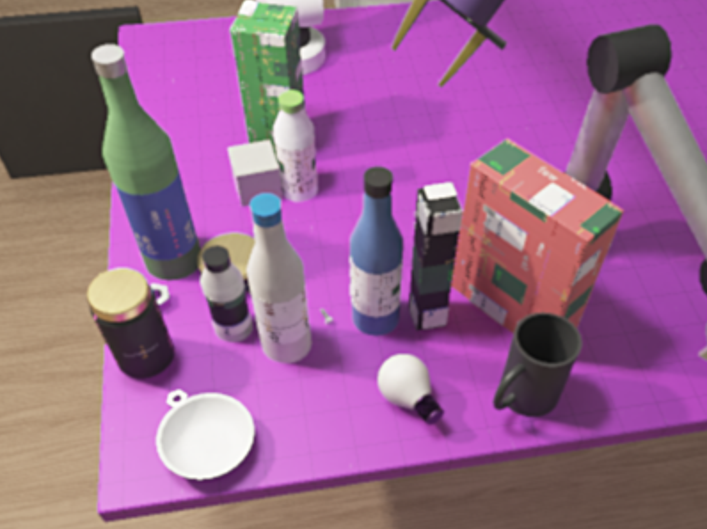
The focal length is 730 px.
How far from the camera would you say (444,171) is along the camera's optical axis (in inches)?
43.20

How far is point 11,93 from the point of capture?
79.55 inches

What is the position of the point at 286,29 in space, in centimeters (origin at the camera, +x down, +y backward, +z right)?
(-29.0, -96.5, -8.2)

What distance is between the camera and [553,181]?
2.545 feet

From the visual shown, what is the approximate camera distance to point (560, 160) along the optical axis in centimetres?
111.0

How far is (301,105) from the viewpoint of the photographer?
37.84 inches

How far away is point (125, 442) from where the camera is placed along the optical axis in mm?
806

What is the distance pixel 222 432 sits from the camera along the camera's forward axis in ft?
2.65

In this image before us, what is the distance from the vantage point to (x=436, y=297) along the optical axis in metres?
0.86

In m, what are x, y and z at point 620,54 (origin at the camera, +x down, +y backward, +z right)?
(-0.204, -0.743, 0.264)

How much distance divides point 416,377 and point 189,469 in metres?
0.27

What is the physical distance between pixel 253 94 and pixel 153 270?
10.85 inches

